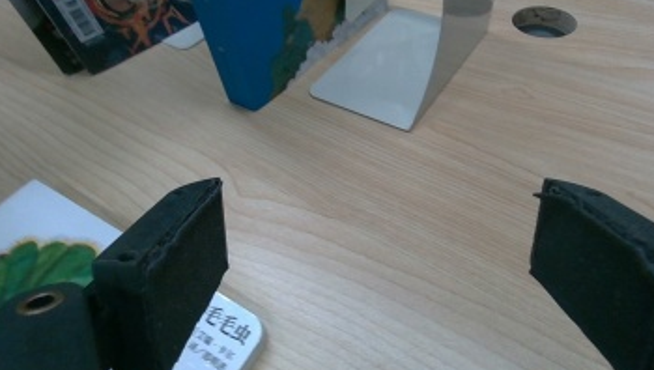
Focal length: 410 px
point (142, 94)–point (111, 215) distance (mm): 117
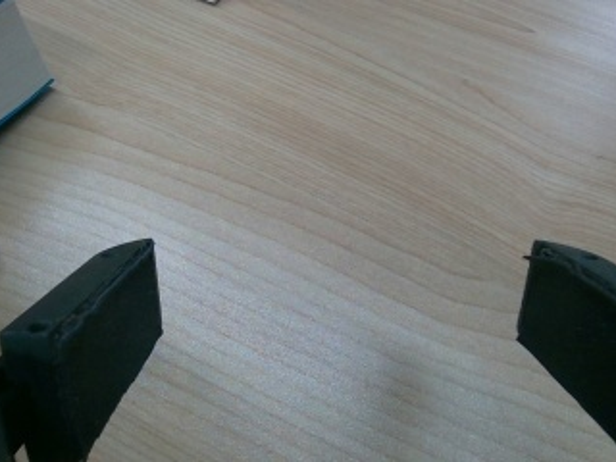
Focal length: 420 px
point (260, 337)–point (14, 303) distance (mm): 78
